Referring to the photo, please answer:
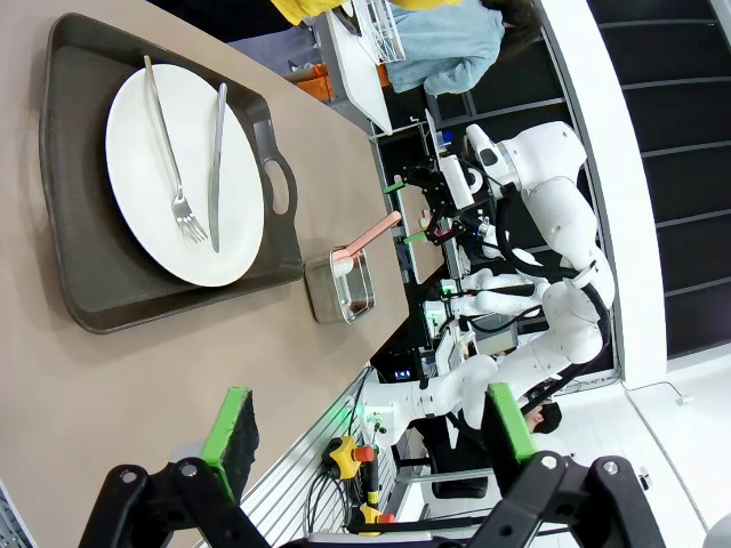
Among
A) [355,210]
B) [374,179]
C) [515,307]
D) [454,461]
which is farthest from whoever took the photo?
[454,461]

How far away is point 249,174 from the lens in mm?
518

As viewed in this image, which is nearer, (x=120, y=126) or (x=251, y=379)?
(x=120, y=126)

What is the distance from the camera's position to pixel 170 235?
37.3 cm

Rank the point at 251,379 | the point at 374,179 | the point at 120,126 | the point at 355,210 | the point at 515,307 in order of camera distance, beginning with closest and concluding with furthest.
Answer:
the point at 120,126
the point at 251,379
the point at 355,210
the point at 374,179
the point at 515,307

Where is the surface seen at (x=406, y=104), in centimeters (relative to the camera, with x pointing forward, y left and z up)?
(497.4, -53.9, 224.6)

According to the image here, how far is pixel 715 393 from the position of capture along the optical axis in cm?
310.7

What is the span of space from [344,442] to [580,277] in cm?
61.8

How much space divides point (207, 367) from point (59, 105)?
0.971 feet

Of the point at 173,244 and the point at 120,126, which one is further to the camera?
the point at 173,244

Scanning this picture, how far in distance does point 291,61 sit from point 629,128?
3719 millimetres

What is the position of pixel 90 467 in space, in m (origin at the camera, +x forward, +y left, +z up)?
(0.247, 0.209, -0.143)

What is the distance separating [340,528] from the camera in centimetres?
86.2

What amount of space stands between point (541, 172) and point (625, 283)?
444.5 cm

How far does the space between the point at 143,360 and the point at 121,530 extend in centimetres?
29.2

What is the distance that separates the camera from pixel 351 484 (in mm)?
945

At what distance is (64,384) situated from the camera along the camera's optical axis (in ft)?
0.809

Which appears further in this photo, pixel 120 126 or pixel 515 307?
pixel 515 307

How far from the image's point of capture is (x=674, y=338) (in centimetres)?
409.3

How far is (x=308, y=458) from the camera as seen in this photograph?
0.826 metres

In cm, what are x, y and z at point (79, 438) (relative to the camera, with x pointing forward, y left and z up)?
(24.5, 21.4, -11.9)

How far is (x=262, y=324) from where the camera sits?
1.723 feet

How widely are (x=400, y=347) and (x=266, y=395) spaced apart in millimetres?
1712
